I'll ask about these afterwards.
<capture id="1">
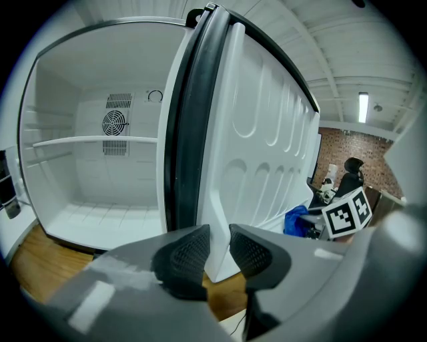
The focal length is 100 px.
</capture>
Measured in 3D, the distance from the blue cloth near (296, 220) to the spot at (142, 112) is 533 millimeters.
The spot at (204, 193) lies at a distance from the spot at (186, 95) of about 97 millimeters.
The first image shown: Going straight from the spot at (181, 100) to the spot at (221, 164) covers 70 millimeters.
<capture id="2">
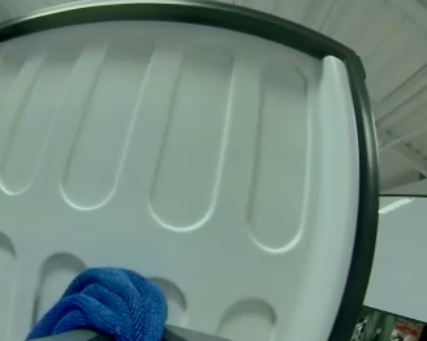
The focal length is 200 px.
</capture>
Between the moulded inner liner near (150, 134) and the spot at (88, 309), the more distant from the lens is the moulded inner liner near (150, 134).
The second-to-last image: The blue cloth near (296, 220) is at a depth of 211 millimeters.
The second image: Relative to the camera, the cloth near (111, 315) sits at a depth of 64 millimeters.
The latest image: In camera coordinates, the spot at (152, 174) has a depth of 115 millimeters.
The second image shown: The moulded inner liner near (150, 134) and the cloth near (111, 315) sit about 107 millimeters from each other.
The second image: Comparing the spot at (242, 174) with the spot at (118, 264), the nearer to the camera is the spot at (118, 264).
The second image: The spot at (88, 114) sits 120 millimeters from the camera.
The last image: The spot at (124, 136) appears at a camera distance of 120 millimeters.
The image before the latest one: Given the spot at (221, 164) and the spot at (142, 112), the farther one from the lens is the spot at (142, 112).
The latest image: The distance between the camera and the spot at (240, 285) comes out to 107 millimeters.
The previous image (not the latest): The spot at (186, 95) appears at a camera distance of 72 millimeters.
